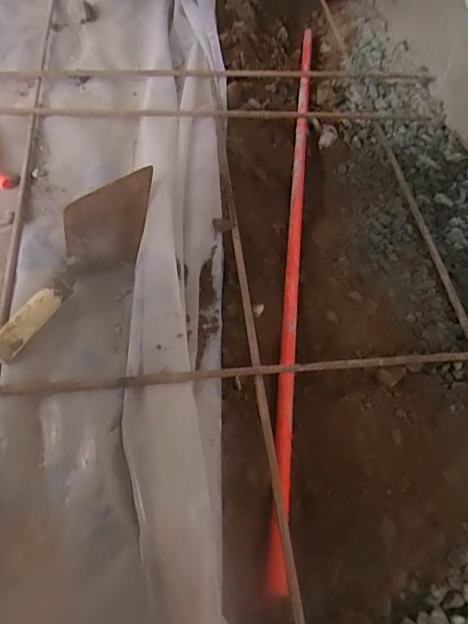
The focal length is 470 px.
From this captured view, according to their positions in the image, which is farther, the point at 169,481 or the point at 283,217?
the point at 283,217

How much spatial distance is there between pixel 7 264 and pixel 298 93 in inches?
29.38

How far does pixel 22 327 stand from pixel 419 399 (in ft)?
1.624

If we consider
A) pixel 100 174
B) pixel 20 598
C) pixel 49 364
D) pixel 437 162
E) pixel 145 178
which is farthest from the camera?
pixel 437 162

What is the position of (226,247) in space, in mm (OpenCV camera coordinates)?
(-12, -101, 730)

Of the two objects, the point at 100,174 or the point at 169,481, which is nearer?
the point at 169,481

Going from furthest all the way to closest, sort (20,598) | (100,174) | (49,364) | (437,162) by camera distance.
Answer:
(437,162) > (100,174) > (49,364) > (20,598)

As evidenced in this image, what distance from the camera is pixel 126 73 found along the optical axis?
3.142 ft

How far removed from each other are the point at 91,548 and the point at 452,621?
365 mm

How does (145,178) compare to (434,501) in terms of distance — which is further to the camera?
(145,178)

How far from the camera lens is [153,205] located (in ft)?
2.316

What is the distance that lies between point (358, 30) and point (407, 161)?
0.539m

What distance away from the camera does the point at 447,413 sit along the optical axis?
57.1 centimetres

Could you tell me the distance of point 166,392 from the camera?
0.558 meters

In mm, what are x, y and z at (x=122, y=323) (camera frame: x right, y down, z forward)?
(-148, 15, 630)

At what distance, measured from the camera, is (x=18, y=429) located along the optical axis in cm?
54.1

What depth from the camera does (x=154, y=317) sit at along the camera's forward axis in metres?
0.597

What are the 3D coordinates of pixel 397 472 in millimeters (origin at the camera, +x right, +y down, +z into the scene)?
(191, 187, 550)

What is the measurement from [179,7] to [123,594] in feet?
4.261

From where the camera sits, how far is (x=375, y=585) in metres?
0.496

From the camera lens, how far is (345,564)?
0.513 meters

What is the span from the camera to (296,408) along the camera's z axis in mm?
652

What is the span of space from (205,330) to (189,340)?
0.147ft
